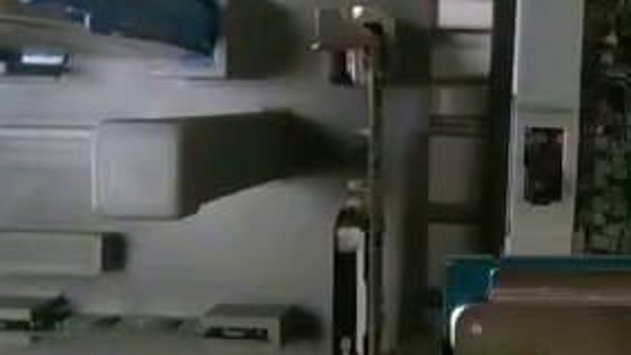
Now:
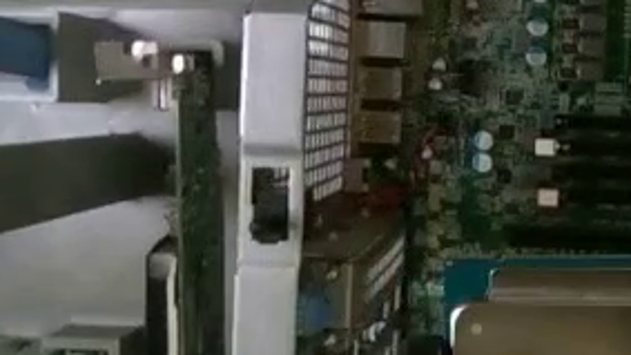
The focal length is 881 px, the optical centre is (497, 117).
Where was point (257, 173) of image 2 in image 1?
[530, 133]
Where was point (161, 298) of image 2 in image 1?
[351, 271]
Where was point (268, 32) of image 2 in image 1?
out of view
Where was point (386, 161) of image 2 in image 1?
hidden
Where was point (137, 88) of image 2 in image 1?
[291, 64]
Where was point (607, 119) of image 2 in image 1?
out of view
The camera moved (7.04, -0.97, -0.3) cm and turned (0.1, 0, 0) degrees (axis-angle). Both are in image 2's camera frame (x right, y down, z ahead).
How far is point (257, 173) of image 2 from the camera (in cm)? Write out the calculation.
Match in image 1: (530, 133)
Lens distortion: small
Corrected for the turn = (530, 133) rotated by (-0.1, 0, 0) degrees = (530, 135)
Disparity in x = 530 − 257 = 273 px
Pixels from centre = 530 − 497 = 33 px
Depth = (focal length × move right − pixels from centre × move ahead) / disparity = (881 × 7.04 − 33 × (-0.3)) / 273 = (6202.24 − (-9.9)) / 273 = 6212.14 / 273 = 22.8 cm
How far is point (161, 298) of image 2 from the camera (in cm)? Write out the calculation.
Match in image 1: (351, 271)
Lens distortion: small
Corrected for the turn = (351, 271) rotated by (-0.1, 0, 0) degrees = (351, 273)
Disparity in x = 351 − 161 = 190 px
Pixels from centre = 351 − 497 = -146 px
Depth = (focal length × move right − pixels from centre × move ahead) / disparity = (881 × 7.04 − (-146) × (-0.3)) / 190 = (6202.24 − 43.8) / 190 = 6158.44 / 190 = 32.4 cm
